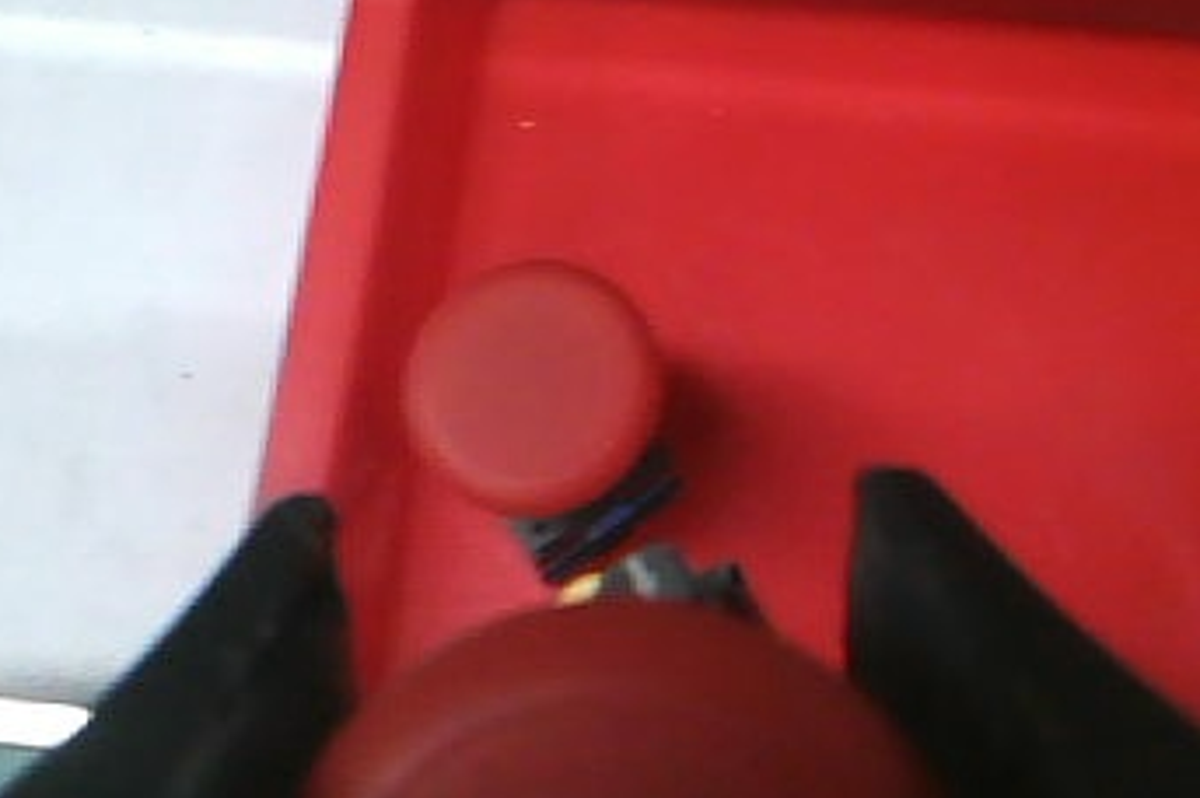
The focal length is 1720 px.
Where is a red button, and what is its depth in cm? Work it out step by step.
Pixel: (533, 372)
Edges: (448, 475), (624, 299)
Span in pixels = sqrt((624 - 448)^2 + (475 - 299)^2) = 249 px
Real span ≈ 3.6 cm
Depth = focal length * real span / span in pixels = 1720 * 3.6 / 249 = 24.9 cm
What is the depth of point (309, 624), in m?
0.095
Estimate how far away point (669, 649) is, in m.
0.084
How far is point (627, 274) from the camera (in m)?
0.335
